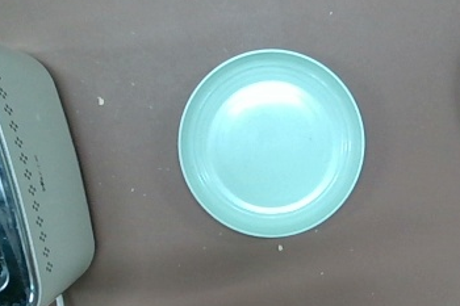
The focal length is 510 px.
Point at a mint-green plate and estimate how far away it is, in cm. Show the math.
Pixel: (271, 129)
Endpoints: (271, 50), (271, 237)
Apparent size = 237 − 50 = 187 px
Real size ≈ 20.0 cm
Distance from the camera = focal length × real size ÷ apparent size = 510 × 20.0 ÷ 187 = 54.5 cm
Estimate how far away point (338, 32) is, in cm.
55.1
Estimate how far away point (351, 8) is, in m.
0.548
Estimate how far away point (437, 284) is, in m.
0.609
